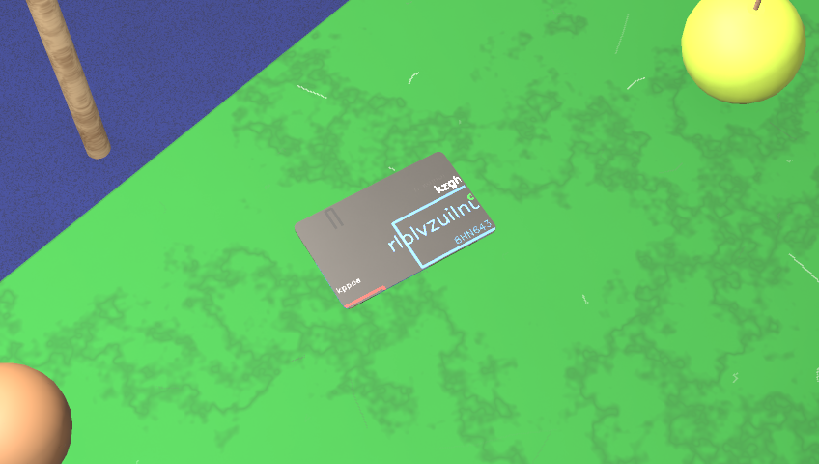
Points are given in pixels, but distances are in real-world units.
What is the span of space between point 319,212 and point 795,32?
0.250m

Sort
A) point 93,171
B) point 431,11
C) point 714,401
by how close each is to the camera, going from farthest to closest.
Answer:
point 93,171 → point 431,11 → point 714,401

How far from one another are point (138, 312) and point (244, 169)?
0.092 metres

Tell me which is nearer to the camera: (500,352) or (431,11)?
(500,352)

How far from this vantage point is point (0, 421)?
52.8 cm

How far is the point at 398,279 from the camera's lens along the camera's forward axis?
0.621m

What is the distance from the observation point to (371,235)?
2.077ft

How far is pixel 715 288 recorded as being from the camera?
62.0cm

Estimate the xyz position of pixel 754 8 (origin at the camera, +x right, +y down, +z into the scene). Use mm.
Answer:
(168, -109, 630)

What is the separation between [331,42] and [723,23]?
204 mm

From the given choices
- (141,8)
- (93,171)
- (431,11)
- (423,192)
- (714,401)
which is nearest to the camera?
(714,401)

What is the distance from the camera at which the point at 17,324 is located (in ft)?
2.003

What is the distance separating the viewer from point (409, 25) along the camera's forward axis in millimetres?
697

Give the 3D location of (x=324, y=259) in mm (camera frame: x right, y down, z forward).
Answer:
(-41, 13, 627)

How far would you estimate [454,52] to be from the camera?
0.688 meters

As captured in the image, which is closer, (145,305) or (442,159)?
(145,305)

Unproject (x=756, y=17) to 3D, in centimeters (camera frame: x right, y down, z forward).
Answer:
(16.9, -10.4, 62.9)

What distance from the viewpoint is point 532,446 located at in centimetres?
58.1

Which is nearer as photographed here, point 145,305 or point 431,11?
point 145,305

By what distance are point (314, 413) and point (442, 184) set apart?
0.135 m

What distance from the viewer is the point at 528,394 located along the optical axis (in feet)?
1.947

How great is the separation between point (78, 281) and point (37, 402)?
9.5 centimetres

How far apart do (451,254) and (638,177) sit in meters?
0.105
